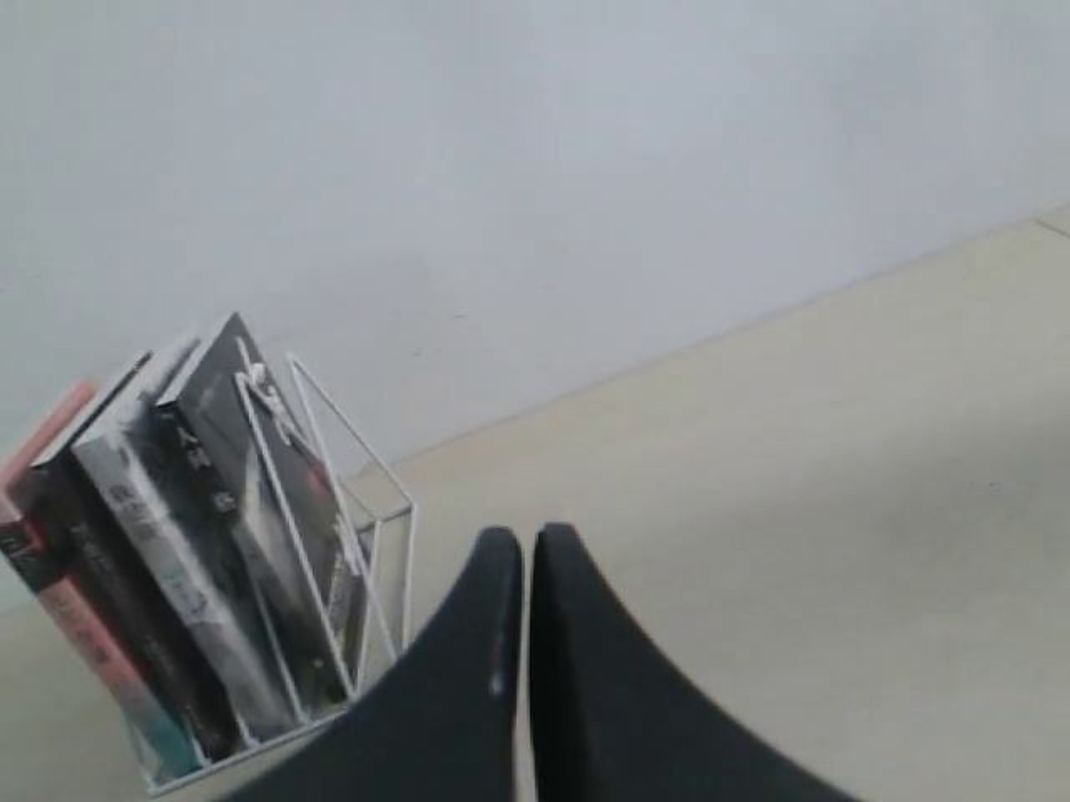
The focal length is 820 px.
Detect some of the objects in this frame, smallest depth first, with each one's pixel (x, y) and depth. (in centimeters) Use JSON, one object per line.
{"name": "black book", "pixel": [69, 513], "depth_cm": 41.6}
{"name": "black book", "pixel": [246, 451], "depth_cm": 46.2}
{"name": "white wire rack", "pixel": [363, 530], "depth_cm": 64.6}

